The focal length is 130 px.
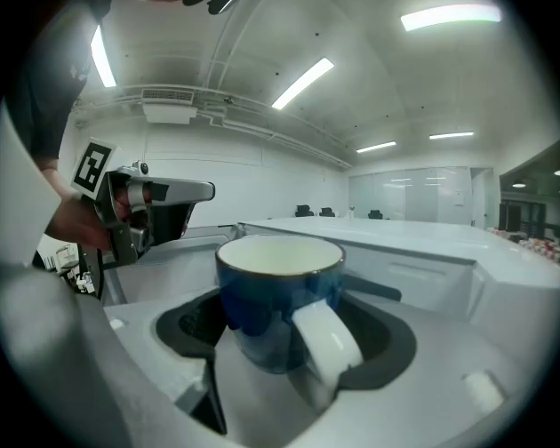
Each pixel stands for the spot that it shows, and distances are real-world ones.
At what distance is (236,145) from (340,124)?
11.196 ft

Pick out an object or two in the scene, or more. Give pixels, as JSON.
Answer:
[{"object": "blue cup", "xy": [268, 299]}]

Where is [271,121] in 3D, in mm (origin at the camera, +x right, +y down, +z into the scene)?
(-233, -2799, 3092)

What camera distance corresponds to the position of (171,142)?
205.6 cm

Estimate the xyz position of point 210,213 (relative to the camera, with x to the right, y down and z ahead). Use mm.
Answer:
(-1538, -223, 2739)

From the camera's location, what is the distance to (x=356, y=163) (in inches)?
192.11

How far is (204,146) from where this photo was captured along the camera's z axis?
97.07 inches

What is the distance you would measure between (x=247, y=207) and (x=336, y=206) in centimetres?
369.9

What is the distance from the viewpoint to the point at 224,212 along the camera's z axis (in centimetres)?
290.7

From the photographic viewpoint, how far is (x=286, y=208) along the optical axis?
3822 millimetres

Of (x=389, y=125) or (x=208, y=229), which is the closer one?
(x=208, y=229)

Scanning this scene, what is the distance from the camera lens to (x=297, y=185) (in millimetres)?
3959

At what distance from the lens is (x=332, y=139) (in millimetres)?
4193

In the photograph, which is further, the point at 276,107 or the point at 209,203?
the point at 209,203

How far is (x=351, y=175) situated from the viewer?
5127 millimetres

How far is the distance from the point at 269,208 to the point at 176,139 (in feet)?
9.041

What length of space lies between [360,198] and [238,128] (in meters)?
4.953

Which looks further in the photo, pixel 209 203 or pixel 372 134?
pixel 372 134
